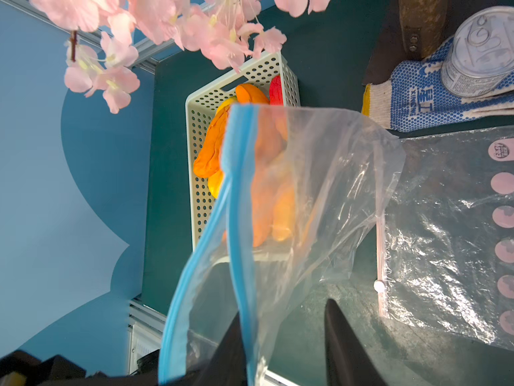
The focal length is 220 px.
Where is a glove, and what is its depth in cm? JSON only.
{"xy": [414, 104], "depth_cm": 33.5}
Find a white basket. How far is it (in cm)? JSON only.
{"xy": [201, 209], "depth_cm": 48.0}
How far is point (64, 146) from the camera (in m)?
0.579
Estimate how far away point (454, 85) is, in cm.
29.2
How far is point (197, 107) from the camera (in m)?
0.510
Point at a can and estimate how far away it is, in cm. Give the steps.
Location: (486, 46)
Opposite edges: (461, 23), (508, 74)
Apparent size = sqrt((508 - 461)**2 + (74 - 23)**2) = 69 px
Real size ~ 7.6 cm
Depth = focal length * real size / apparent size = 220 * 7.6 / 69 = 24.2 cm
